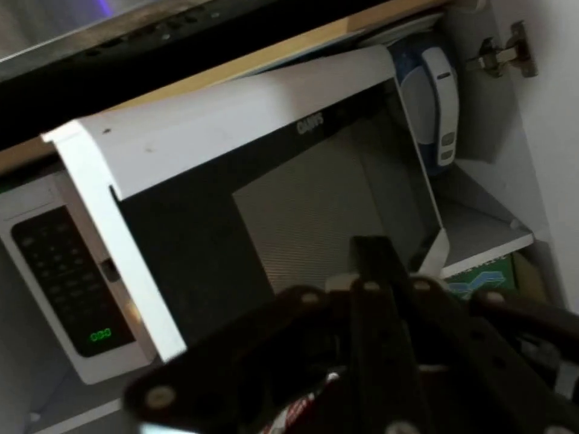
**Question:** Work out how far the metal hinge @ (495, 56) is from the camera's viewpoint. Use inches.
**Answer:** ~21.4 inches

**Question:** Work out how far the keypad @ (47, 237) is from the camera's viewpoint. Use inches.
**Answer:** ~21.7 inches

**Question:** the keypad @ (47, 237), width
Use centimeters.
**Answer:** ~7.8 centimeters

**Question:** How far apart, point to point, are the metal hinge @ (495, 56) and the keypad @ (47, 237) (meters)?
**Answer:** ~0.596 meters

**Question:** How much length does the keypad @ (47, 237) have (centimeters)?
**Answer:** ~19.5 centimeters

